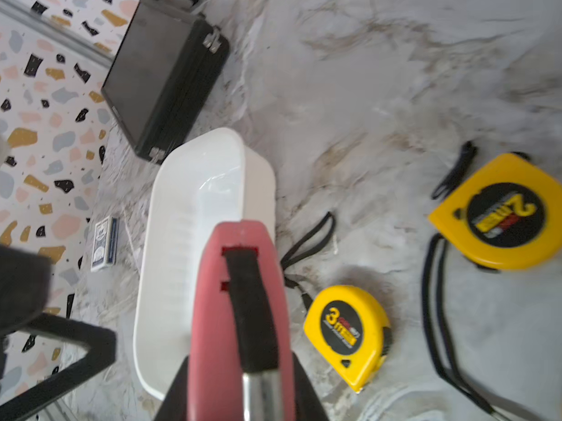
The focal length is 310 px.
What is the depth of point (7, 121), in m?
0.662
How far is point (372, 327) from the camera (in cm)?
20.5
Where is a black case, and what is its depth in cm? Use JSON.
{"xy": [173, 53], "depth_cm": 43.2}
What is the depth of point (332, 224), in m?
0.269
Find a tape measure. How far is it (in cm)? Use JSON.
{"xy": [346, 326], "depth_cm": 21.8}
